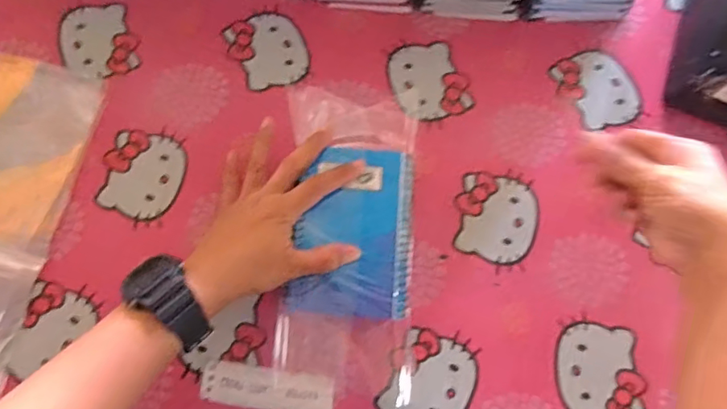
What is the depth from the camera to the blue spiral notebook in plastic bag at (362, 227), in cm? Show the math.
Edges: (348, 145), (348, 319)
Real span across the view: about 13.6 cm
Span in pixels = 319 - 145 = 174 px
Focal length: about 510 px
Depth = focal length * real span / span in pixels = 510 * 13.6 / 174 = 39.9 cm
